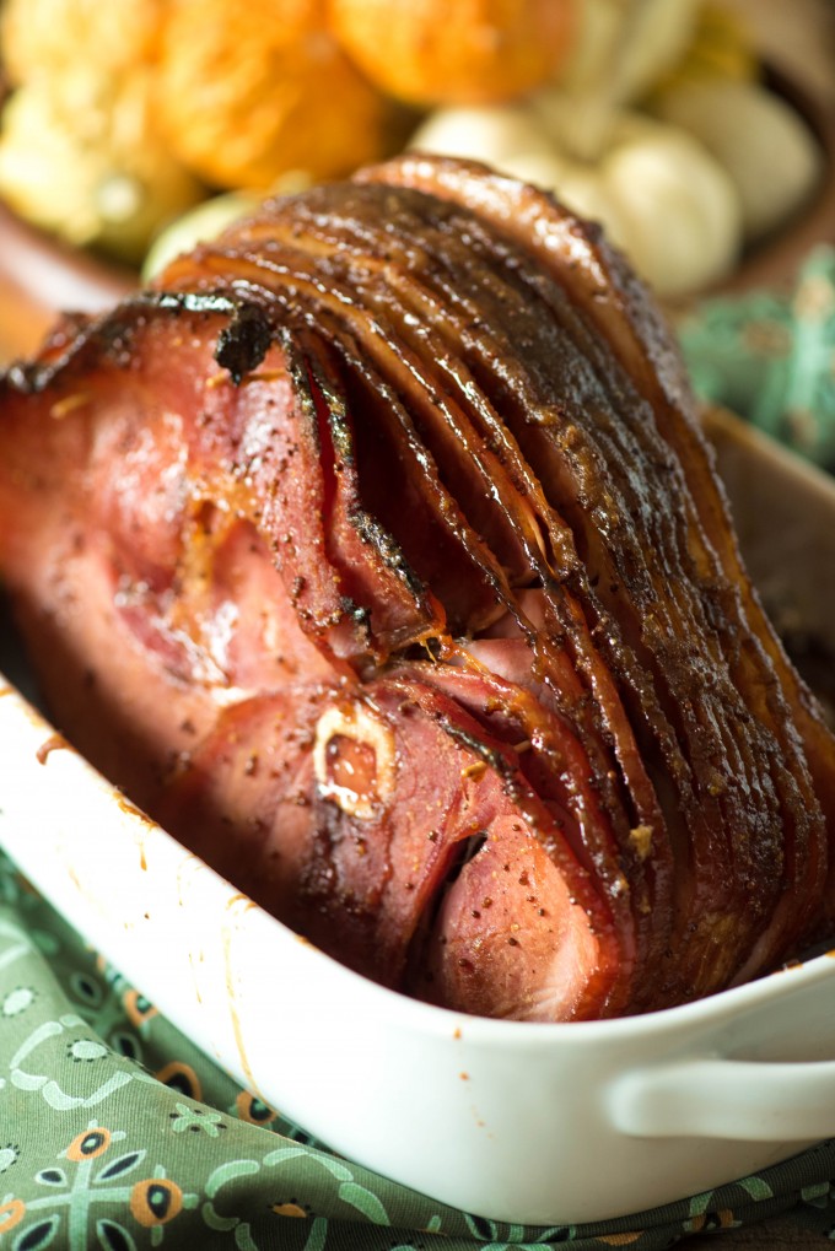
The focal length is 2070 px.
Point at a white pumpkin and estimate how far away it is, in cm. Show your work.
Location: (615, 184)
Edge pixels: (440, 112), (741, 242)
Size in the image = √((741 - 440)² + (242 - 112)²) = 328 px
True size ≈ 9.0 cm
Depth = focal length · true size / size in the image = 2070 · 9.0 / 328 = 56.8 cm
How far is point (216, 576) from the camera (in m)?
0.38
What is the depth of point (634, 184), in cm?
57.0
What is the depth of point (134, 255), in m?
0.57
